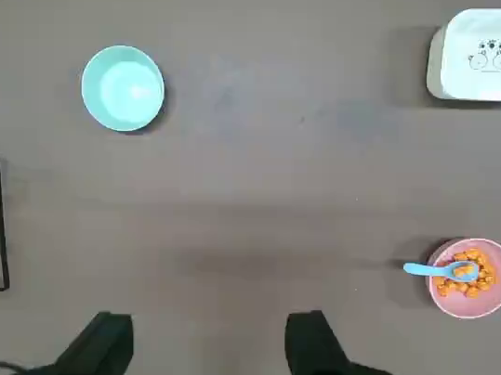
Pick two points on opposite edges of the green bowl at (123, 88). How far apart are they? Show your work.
True size ≈ 12.1 cm
Opposite edges: (122, 45), (122, 131)
Apparent size = 131 - 45 = 86 px
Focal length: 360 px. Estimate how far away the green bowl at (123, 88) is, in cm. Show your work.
Distance from the camera = focal length * true size / apparent size = 360 * 12.1 / 86 = 50.7 cm
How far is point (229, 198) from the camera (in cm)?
59.3
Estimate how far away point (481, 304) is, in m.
0.588
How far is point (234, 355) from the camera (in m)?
0.647
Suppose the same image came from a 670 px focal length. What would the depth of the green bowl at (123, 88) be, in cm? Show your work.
Distance from the camera = focal length * true size / apparent size = 670 * 12.1 / 86 = 94.3 cm
